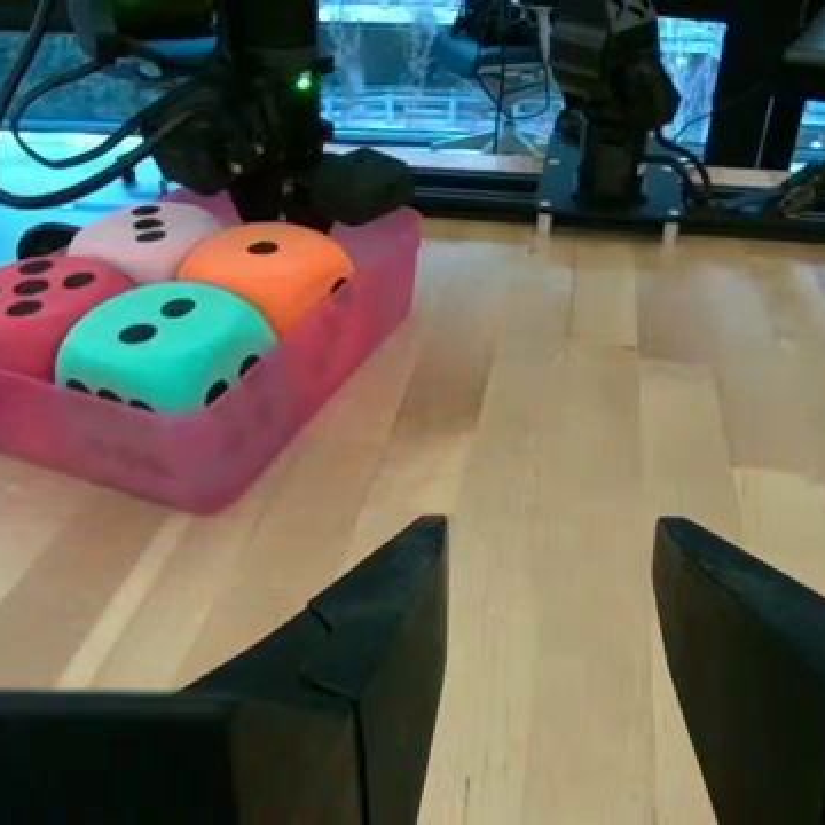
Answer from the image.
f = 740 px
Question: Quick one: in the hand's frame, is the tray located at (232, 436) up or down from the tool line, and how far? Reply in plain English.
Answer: You'd move 7.4 cm down.

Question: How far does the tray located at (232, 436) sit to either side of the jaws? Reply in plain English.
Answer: From here, 12.8 cm left.

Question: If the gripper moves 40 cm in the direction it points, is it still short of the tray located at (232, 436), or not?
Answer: nope

